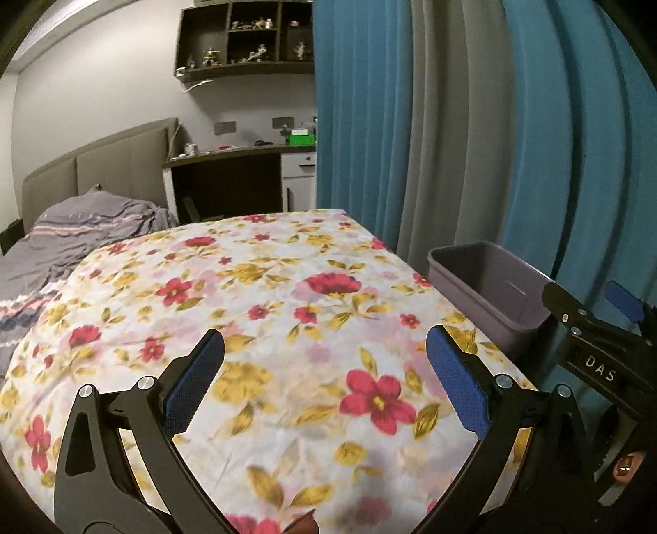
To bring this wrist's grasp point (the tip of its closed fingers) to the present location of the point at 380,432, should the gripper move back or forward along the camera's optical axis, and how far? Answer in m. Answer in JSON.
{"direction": "forward", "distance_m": 0.052}

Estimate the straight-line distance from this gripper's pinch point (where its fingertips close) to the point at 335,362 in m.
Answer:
0.15

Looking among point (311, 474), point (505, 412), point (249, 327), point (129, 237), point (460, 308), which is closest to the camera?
point (505, 412)

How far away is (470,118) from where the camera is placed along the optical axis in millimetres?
401

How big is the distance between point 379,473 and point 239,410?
0.14 meters

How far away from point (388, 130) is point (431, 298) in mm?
525

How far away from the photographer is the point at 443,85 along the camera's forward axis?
0.42 meters

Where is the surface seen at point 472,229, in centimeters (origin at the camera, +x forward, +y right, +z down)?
(49.6, 33.2, -7.5)

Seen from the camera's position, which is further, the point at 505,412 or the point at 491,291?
the point at 491,291

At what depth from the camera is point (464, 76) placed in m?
0.38

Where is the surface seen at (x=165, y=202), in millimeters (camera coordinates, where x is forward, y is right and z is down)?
(1379, -1062, -398)

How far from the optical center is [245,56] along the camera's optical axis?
1220mm

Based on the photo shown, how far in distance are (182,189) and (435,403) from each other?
1676mm

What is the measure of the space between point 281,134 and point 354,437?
1982 millimetres

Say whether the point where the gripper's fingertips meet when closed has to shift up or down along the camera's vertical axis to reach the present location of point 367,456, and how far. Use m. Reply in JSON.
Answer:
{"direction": "down", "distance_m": 0.128}

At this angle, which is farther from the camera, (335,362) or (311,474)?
(335,362)

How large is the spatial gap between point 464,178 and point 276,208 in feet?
4.08

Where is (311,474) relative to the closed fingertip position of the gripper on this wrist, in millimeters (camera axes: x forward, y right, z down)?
(17, -12, 135)

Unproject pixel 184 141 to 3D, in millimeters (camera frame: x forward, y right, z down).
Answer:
(1518, -1069, -916)

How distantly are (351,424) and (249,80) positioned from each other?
6.790ft

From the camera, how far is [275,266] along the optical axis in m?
0.44

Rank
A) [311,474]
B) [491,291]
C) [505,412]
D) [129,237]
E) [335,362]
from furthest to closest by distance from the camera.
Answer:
[129,237] → [491,291] → [335,362] → [311,474] → [505,412]

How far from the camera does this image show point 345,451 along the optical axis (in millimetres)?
168

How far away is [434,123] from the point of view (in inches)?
18.46

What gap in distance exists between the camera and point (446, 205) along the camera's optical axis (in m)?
0.55

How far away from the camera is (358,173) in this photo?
92.7cm

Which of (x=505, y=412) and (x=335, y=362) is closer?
(x=505, y=412)
